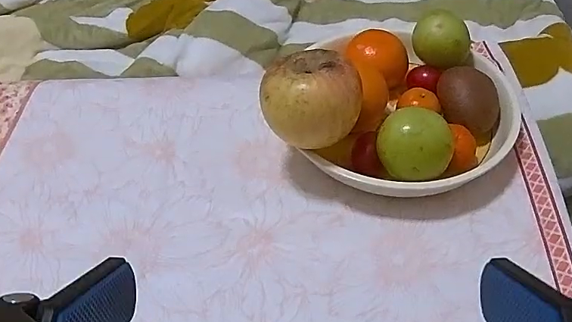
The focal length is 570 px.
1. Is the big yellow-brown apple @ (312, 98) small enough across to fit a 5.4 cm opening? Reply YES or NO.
NO.
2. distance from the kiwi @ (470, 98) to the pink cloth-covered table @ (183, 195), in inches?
9.4 in.
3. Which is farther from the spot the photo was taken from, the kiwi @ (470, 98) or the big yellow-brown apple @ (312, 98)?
The kiwi.
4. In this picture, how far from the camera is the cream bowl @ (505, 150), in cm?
40.1 cm.
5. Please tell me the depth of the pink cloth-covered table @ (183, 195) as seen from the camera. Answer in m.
0.422 m.
